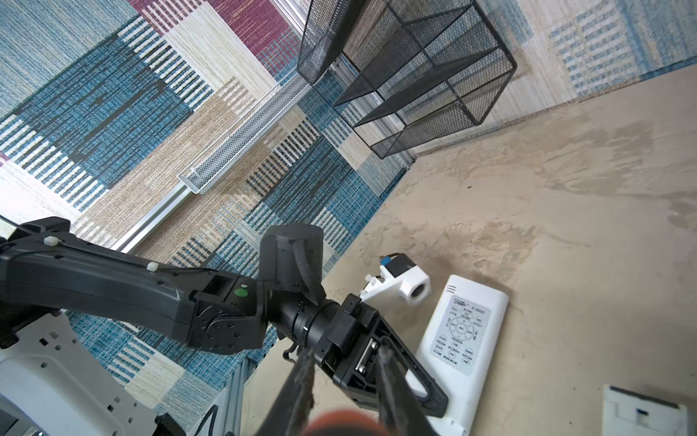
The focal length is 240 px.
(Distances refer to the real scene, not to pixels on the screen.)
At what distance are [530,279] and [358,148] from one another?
1.941ft

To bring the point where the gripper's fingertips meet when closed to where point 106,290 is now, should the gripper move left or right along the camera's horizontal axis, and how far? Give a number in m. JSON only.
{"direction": "left", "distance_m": 0.232}

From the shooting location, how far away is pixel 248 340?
0.849 feet

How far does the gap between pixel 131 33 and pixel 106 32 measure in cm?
4.5

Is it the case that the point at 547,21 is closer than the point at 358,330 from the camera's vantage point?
No

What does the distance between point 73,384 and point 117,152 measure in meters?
0.478

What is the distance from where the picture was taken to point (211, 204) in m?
0.629

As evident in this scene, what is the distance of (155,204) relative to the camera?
58.6 cm

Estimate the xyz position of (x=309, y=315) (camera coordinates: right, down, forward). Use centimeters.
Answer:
(-3.8, 10.0, 26.1)

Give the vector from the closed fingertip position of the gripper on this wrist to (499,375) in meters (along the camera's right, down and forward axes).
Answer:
(0.131, 0.075, 0.111)

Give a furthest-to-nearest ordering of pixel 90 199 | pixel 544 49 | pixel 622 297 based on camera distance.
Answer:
pixel 90 199 → pixel 544 49 → pixel 622 297

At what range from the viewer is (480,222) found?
0.344 metres

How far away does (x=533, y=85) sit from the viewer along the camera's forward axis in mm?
414

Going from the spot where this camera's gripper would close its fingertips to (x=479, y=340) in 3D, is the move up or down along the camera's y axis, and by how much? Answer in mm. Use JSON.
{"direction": "down", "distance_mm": 52}

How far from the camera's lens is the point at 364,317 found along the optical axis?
0.230 metres

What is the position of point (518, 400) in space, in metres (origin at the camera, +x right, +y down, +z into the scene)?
(0.131, 0.131, 0.185)

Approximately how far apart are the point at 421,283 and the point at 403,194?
0.377 metres

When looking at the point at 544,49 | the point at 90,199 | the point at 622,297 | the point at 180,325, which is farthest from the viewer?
the point at 90,199

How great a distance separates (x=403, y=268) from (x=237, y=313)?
0.185 meters

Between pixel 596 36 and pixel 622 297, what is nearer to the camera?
pixel 622 297

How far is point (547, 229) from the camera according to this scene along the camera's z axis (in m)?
0.260

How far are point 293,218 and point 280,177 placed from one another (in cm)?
11.1

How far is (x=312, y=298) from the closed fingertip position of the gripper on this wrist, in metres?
0.184

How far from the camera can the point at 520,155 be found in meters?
0.376

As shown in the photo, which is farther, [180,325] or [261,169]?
[261,169]

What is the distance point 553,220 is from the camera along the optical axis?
26.3 cm

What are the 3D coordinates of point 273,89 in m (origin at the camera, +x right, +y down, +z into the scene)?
(-0.196, -0.319, 0.670)
